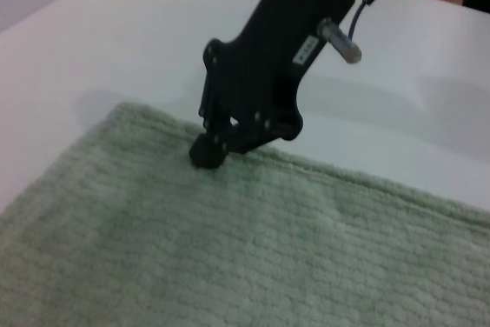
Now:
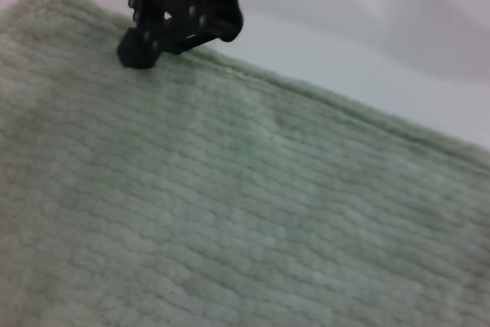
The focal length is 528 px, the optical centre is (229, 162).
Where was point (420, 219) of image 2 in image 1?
[489, 299]
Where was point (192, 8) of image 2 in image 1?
[257, 114]
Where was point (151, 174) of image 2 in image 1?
[229, 263]
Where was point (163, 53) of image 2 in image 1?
[230, 153]
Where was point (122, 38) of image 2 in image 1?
[194, 143]
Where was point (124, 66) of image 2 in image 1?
[197, 167]
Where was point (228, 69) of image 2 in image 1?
[290, 164]
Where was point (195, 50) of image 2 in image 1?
[259, 150]
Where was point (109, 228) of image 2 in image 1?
[196, 314]
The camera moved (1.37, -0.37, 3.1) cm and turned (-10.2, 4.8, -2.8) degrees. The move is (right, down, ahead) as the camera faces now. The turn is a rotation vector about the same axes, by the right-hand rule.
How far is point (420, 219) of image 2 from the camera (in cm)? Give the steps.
Match in image 1: (489, 299)
Lens distortion: small
With the camera's turn undone = (489, 299) rotated by (10.2, -4.8, 2.8) degrees = (425, 210)
Shift in y = 210 − 219 = -9 px, too small to triangulate
Depth ≈ 30.1 cm
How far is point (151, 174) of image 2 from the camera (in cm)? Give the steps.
Match in image 1: (229, 263)
Lens distortion: small
With the camera's turn undone = (229, 263) rotated by (10.2, -4.8, 2.8) degrees = (182, 167)
Shift in x = 182 − 151 = 31 px
Pixels from centre = 182 − 229 = -47 px
Depth = (focal length × move right − pixels from centre × move ahead) ÷ shift = (528 × 1.37 − (-47) × 3.1) ÷ 31 = (723.36 − (-145.7)) ÷ 31 = 869.06 ÷ 31 = 28.0 cm
